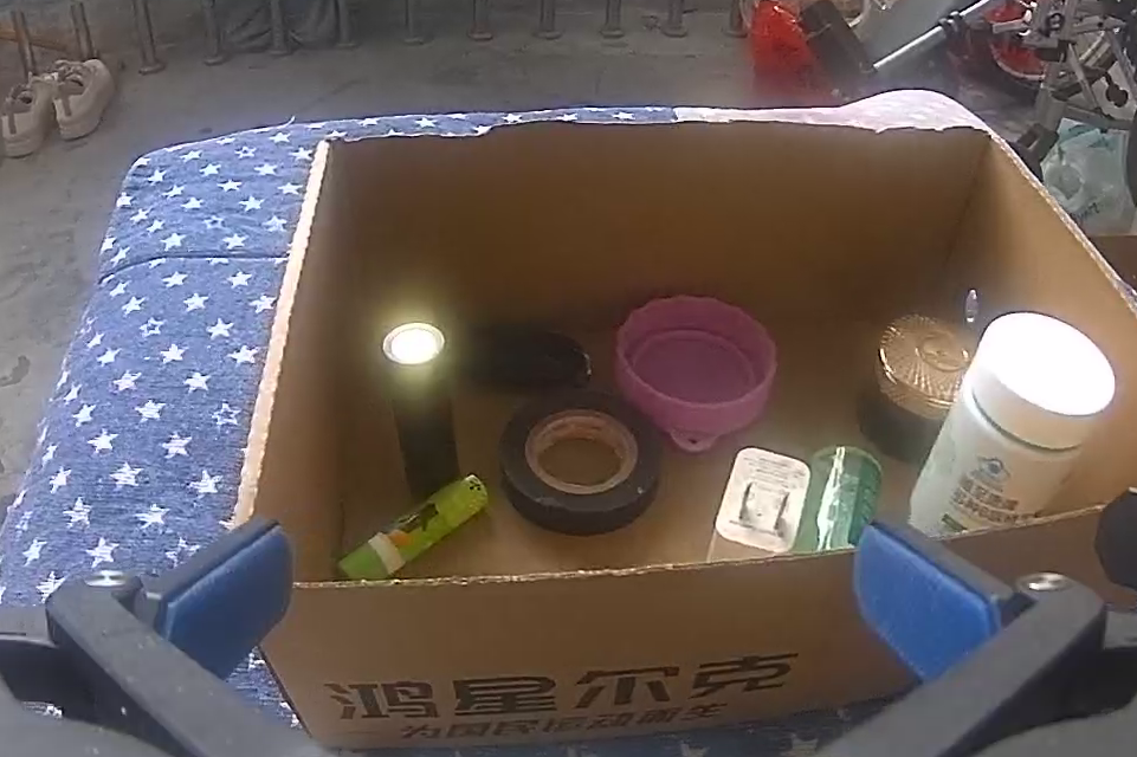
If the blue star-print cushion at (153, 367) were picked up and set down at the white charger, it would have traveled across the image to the right.
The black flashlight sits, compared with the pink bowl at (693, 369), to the left in the photo.
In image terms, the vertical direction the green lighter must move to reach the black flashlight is up.
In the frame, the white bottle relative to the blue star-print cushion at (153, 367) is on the right.
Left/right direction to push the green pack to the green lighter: left.
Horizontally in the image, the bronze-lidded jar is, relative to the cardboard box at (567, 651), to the right.
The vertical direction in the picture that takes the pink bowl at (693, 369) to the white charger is down.
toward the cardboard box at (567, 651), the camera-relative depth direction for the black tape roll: closer
